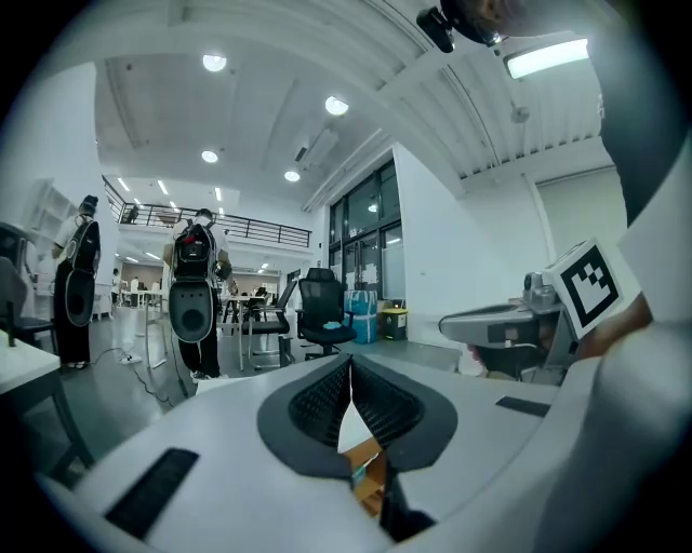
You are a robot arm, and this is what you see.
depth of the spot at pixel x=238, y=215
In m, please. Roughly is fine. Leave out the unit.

5.2

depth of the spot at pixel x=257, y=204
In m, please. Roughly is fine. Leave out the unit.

5.6

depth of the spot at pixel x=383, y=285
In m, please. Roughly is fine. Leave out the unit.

3.9

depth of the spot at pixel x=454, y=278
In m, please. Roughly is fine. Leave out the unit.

2.3

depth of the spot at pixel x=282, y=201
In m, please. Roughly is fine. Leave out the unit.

6.1

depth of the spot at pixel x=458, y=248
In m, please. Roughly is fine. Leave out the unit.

2.3

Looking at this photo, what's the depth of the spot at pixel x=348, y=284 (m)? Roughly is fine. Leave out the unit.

4.9

